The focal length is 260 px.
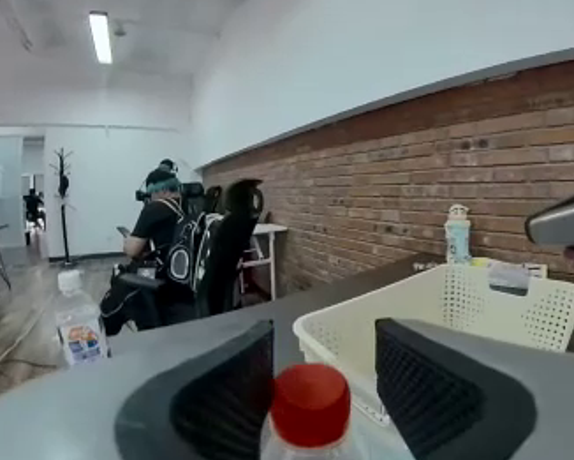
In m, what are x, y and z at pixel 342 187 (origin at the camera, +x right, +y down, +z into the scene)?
(0.317, -0.241, 1.491)

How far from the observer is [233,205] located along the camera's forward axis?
1.25m

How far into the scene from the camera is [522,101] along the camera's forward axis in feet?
2.03

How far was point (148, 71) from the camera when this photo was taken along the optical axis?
4.07 metres

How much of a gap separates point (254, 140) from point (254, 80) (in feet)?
1.80

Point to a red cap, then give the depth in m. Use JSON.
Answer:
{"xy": [310, 406], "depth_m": 0.113}

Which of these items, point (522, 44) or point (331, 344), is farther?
point (522, 44)

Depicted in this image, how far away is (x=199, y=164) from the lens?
411.0cm

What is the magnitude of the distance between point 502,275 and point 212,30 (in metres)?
4.05

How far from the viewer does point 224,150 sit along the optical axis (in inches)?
116.30

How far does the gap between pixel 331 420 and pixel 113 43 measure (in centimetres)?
429.4

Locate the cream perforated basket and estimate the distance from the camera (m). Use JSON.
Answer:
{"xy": [467, 281], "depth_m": 0.435}

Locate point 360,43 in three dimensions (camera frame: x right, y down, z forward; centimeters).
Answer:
(33.2, -89.3, 105.3)

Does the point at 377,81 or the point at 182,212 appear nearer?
the point at 377,81

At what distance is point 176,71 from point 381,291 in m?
5.34

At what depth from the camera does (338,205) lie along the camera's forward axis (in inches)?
60.50

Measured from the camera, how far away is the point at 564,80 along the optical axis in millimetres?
479

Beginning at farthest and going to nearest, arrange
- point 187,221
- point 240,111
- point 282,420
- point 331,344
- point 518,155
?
point 240,111, point 187,221, point 518,155, point 331,344, point 282,420

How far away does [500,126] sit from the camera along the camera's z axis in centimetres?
70.4
